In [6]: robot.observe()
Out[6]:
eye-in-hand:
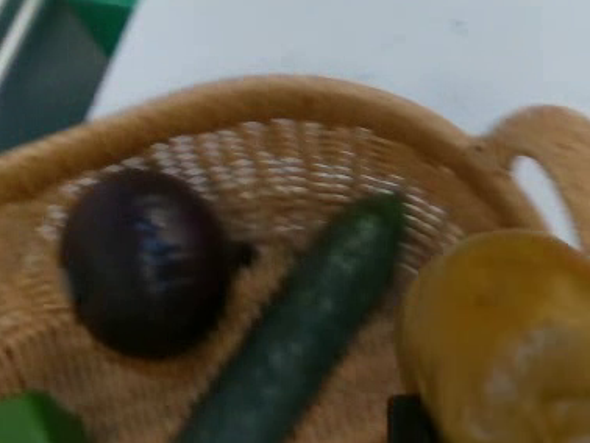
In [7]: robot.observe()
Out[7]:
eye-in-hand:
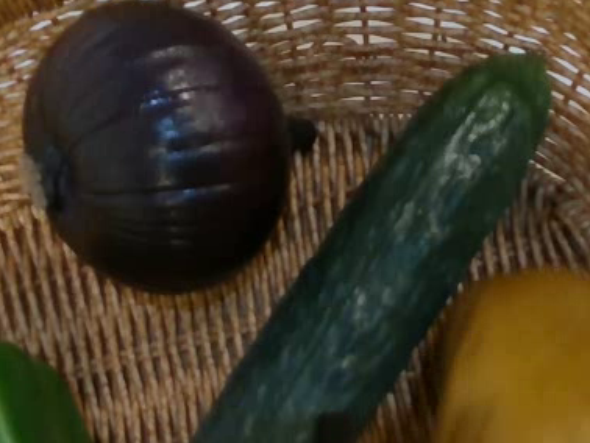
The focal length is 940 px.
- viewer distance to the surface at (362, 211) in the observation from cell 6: 0.409m
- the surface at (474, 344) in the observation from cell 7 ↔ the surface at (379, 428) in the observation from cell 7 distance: 0.049m
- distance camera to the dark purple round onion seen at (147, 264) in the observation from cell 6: 0.382m
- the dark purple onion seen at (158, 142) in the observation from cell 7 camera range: 0.245m
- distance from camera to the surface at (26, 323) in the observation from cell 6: 0.456m
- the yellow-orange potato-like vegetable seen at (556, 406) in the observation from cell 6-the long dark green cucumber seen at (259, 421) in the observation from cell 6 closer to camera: the yellow-orange potato-like vegetable
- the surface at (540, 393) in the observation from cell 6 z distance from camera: 0.155m
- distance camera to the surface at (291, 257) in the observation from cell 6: 0.448m
